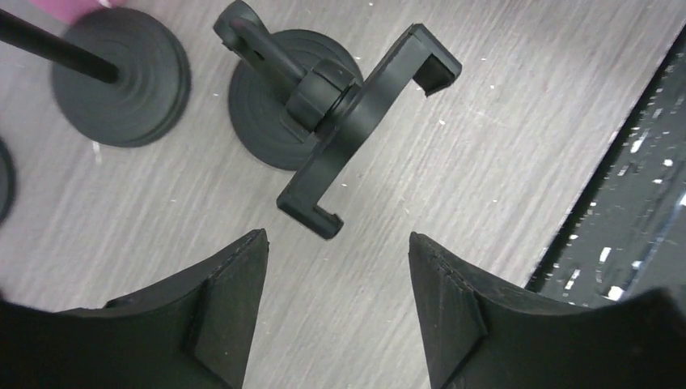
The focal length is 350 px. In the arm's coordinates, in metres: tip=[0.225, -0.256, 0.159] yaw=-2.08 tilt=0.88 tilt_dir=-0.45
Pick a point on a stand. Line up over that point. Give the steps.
Stand: pixel (120, 68)
Going straight down, the gripper lands at: (350, 219)
Error right in the picture ≈ -0.182 m
Error up in the picture ≈ 0.121 m
Picture right, in the arm's axes = (cos(yaw), sin(yaw)) = (cos(-2.08), sin(-2.08)) = (-0.487, -0.873)
Picture up, in the arm's axes = (-sin(yaw), cos(yaw)) = (0.873, -0.487)
Move = error right × picture right + error up × picture up = -0.182 × (-0.487, -0.873) + 0.121 × (0.873, -0.487) = (0.194, 0.100) m
New position = tip + move = (0.225, -0.256) + (0.194, 0.100) = (0.419, -0.156) m
Distance to move = √(0.194² + 0.100²) = 0.218 m
Already lined up (within 0.02 m)? 0.218 ≥ 0.02, so no
